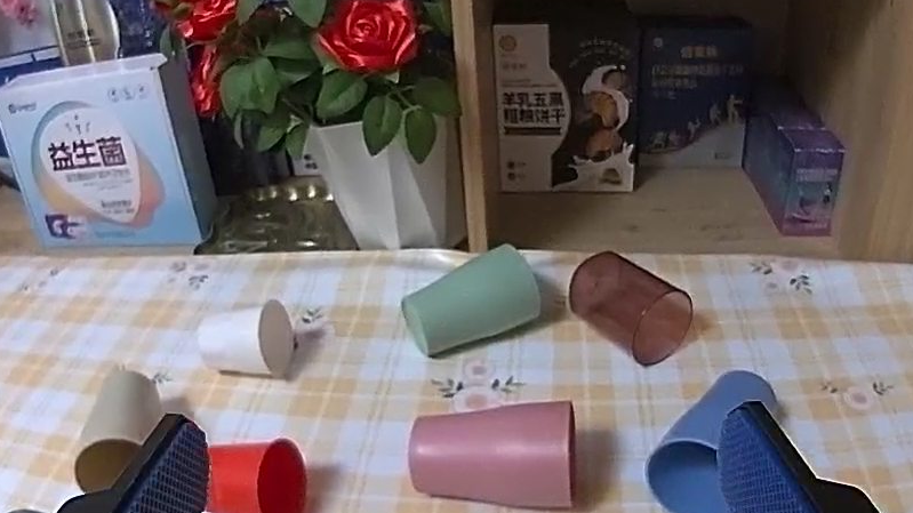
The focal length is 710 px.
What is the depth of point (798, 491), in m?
0.08
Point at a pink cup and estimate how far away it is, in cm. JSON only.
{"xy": [503, 456], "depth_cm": 42.3}
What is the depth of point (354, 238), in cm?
76.8
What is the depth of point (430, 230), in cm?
72.6
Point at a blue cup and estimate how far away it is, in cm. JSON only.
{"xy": [681, 471], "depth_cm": 44.5}
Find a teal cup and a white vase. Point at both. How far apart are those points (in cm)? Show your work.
Teal cup: at (490, 296), depth ≈ 58.1 cm
White vase: at (395, 203), depth ≈ 69.9 cm
Offset in the image plane ≈ 12.0 cm
Depth offset = 69.9 - 58.1 = 11.8 cm
Straight-line distance = sqrt(offset in the image plane^2 + depth offset^2) = sqrt(12.0^2 + 11.8^2) = 16.8 cm
